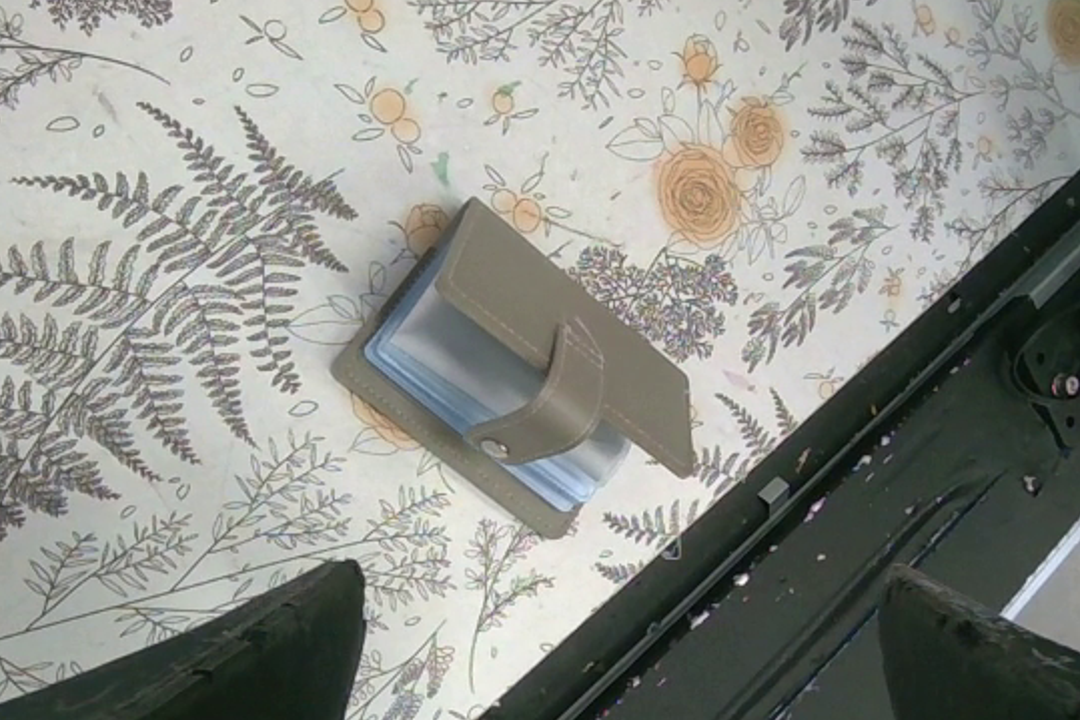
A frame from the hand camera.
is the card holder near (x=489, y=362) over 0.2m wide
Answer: No
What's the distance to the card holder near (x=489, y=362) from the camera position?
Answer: 30.1cm
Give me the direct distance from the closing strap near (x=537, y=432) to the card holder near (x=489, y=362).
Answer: 3.5cm
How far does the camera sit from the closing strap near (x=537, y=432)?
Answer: 28.4cm
